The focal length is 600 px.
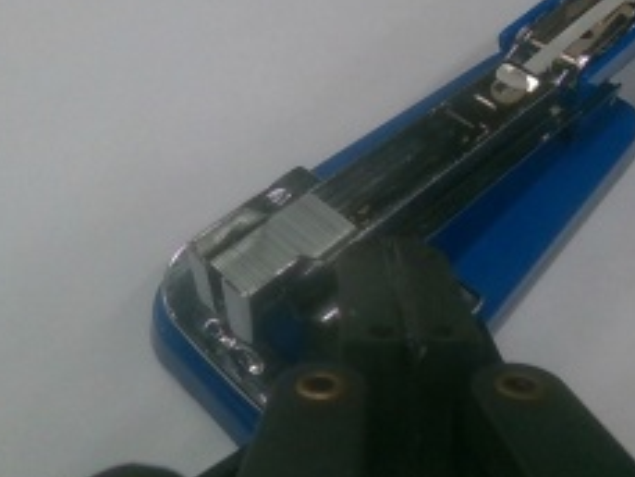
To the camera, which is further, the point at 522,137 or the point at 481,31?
the point at 481,31

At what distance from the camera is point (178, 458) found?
11.5cm

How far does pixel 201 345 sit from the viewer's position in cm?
11.3

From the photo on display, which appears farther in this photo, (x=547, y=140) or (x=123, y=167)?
(x=123, y=167)

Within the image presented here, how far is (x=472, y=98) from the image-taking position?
133 millimetres

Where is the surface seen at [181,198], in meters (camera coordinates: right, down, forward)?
(-0.035, -0.010, 0.157)

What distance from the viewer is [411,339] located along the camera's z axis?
0.249 feet

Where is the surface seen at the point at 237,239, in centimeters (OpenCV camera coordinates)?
(-1.4, 0.0, 10.3)

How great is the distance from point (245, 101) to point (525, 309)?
10.1cm

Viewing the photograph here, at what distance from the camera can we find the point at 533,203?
0.463 feet

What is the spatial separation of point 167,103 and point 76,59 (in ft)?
0.13

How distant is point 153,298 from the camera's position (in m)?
0.14

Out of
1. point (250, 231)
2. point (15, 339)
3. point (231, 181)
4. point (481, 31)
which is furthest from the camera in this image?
point (481, 31)

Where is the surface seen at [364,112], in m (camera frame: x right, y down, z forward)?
(0.014, -0.037, 0.178)

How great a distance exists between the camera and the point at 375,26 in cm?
20.5

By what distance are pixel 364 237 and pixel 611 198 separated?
9.2 centimetres

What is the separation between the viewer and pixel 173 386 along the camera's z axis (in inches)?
4.88

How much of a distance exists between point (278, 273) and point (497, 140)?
61 mm

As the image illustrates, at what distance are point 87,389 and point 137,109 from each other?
8.9cm

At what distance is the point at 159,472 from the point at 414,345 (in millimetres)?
33

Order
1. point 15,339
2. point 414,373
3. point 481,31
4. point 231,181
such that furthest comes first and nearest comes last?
point 481,31
point 231,181
point 15,339
point 414,373

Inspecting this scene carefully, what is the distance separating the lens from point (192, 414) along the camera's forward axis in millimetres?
120
